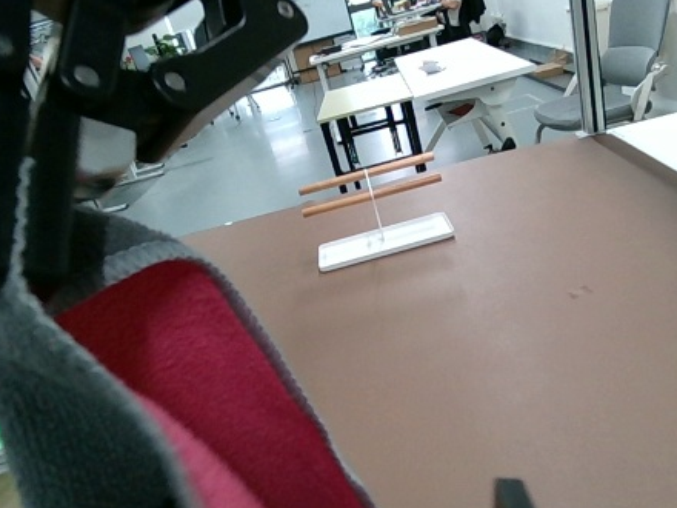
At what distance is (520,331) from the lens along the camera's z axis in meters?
0.70

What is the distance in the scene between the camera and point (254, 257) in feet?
3.87

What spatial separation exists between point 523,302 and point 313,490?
0.65 meters

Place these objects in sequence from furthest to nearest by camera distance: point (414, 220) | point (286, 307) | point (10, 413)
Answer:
point (414, 220)
point (286, 307)
point (10, 413)

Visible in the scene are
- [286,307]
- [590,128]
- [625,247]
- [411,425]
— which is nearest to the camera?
[411,425]

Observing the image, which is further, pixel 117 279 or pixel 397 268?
pixel 397 268

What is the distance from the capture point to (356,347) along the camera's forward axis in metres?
0.78

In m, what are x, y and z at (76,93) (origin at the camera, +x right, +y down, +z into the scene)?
(-0.063, -0.039, 0.153)

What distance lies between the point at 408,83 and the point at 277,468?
9.134ft

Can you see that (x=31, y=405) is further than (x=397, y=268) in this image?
No

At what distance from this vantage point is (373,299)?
0.88 metres

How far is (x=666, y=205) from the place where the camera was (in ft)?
2.91

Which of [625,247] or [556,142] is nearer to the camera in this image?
[625,247]

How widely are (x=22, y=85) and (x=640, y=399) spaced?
1.835ft

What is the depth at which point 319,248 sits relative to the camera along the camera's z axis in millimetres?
1109

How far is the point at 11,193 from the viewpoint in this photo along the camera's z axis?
139 millimetres

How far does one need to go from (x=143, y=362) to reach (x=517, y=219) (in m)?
0.93

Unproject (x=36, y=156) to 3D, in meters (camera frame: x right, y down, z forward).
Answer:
(-0.070, -0.022, 0.146)

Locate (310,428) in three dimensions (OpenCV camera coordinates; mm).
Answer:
(-7, 46, 158)

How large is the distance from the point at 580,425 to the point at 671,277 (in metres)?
0.29

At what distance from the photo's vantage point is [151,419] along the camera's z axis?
5.36 inches

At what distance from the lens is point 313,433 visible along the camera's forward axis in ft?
0.52
